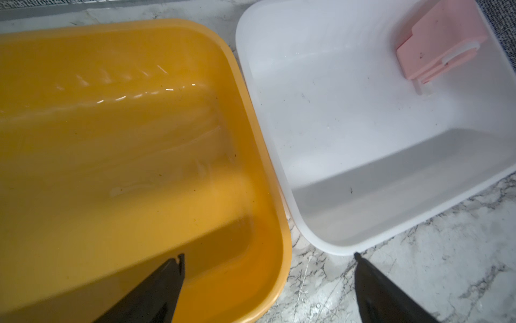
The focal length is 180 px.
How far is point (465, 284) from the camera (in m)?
0.249
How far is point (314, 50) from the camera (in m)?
0.256
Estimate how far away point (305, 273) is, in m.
0.214
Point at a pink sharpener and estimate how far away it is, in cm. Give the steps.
Location: (443, 42)
Edges: (426, 13), (454, 66)
Size in the image = sqrt((454 - 426)^2 + (66 - 13)^2) = 60 px
True size ≈ 7.5 cm
Depth = focal length * true size / size in the image = 180 * 7.5 / 60 = 22.5 cm
